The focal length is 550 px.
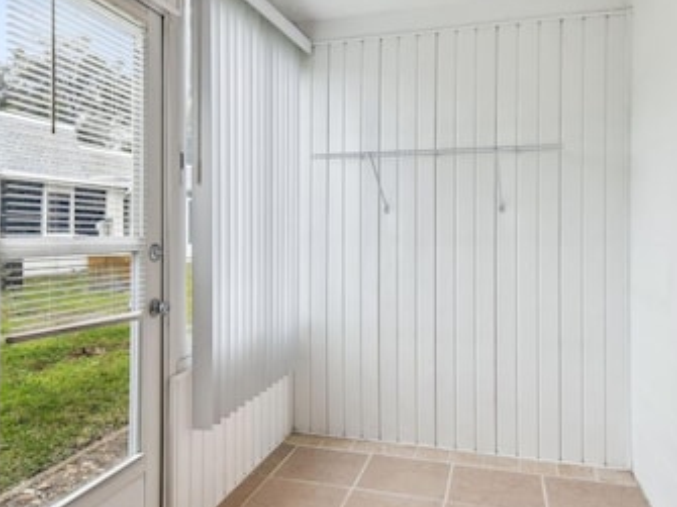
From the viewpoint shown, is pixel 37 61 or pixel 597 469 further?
pixel 597 469

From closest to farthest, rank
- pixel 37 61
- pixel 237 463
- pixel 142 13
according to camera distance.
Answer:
pixel 37 61, pixel 142 13, pixel 237 463

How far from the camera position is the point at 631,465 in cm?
290

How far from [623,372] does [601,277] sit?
0.48 metres

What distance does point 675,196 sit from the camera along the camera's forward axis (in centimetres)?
207

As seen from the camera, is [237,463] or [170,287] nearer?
[170,287]

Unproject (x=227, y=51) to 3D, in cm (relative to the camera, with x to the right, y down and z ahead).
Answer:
(-49, -89, 233)

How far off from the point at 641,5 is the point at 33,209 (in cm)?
267

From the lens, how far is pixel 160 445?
6.92 ft

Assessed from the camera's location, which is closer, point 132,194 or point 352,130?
point 132,194

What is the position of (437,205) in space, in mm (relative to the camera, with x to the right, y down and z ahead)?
(541, -280, 3073)

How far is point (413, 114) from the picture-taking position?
10.1ft

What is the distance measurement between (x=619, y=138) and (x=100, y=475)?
273 cm

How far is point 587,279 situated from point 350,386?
1408 millimetres

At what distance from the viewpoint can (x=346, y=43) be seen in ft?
10.3

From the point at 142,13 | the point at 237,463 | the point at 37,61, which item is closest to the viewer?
the point at 37,61

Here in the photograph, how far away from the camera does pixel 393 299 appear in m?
3.17

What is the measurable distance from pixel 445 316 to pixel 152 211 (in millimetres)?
1749

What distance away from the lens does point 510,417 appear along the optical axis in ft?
10.00

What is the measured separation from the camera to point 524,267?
9.76 feet

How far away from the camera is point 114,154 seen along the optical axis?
1.79 metres

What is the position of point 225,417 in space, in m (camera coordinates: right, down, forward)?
(-0.48, 0.68, 2.38)

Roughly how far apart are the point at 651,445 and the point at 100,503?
2220 millimetres
